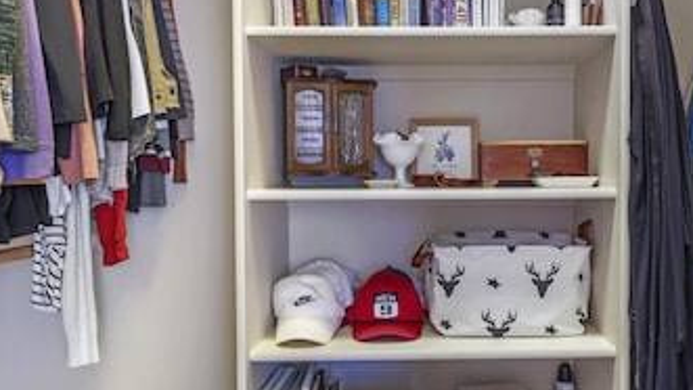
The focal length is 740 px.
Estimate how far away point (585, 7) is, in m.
1.651
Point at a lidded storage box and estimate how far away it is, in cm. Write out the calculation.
Position in the image: (507, 282)
Edge pixels: (426, 279), (589, 284)
Size in pixels = √((589 - 426)² + (284 - 279)²) = 163 px
True size ≈ 35.7 cm
Depth = focal length × true size / size in pixels = 740 × 35.7 / 163 = 162.1 cm
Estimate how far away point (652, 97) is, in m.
1.490
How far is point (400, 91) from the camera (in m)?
1.855
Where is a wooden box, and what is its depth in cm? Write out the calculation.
Position in the image: (530, 160)
Edge pixels: (480, 164), (587, 156)
Size in pixels = √((587 - 480)² + (164 - 156)²) = 107 px
True size ≈ 24.1 cm
Depth = focal length × true size / size in pixels = 740 × 24.1 / 107 = 166.7 cm
